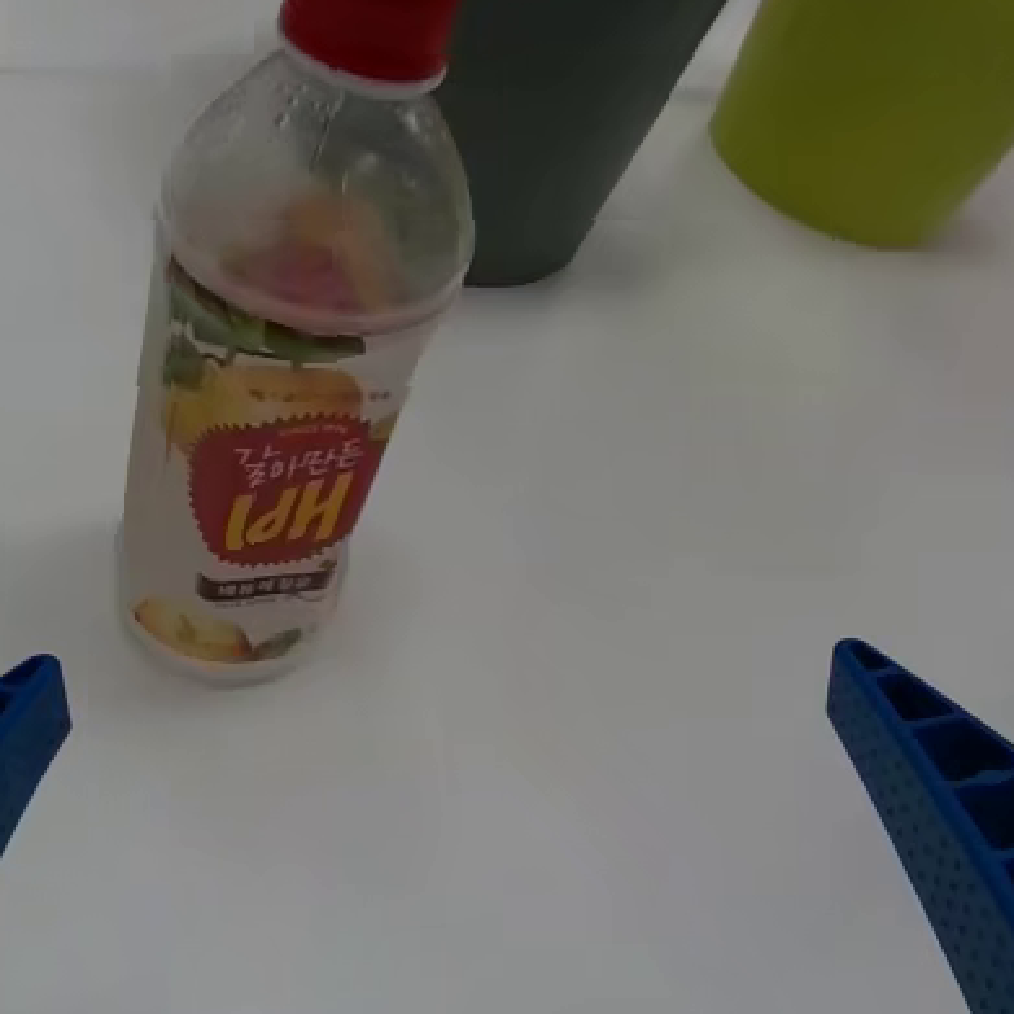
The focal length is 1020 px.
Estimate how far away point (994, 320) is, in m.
0.576
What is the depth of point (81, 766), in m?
0.268
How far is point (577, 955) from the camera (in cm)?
27.1
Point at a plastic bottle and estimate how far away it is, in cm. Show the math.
Location: (294, 333)
Edge pixels: (155, 227), (429, 338)
Size in pixels = √((429 − 155)² + (338 − 227)²) = 296 px
Real size ≈ 6.1 cm
Distance from the camera = focal length × real size ÷ size in pixels = 1020 × 6.1 ÷ 296 = 21.0 cm
